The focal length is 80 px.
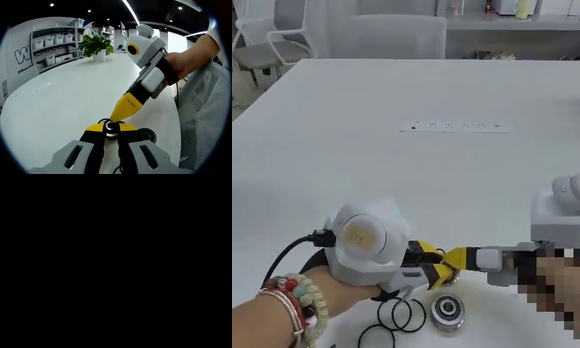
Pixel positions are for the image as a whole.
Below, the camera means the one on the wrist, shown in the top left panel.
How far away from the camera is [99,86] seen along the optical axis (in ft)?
0.94

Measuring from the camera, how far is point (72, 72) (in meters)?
0.46

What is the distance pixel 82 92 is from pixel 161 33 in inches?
246.42

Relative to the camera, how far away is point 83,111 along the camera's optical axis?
0.565 ft

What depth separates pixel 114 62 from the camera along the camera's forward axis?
668 millimetres

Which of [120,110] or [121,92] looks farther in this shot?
[121,92]

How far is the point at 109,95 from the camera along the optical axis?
9.23 inches

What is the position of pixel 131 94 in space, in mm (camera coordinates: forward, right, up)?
(97, 22, -8)

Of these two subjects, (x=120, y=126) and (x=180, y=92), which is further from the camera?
(x=180, y=92)

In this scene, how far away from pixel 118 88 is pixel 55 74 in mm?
550

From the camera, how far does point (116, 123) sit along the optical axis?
4.97 inches

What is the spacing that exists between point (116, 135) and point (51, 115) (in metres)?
0.18

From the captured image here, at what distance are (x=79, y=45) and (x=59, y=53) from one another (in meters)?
2.15

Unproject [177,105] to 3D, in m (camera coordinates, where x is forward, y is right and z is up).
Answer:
(0.180, 0.202, -0.054)

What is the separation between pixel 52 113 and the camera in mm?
154

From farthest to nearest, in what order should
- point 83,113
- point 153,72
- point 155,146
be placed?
point 83,113, point 153,72, point 155,146

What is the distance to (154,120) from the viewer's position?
14.5 centimetres
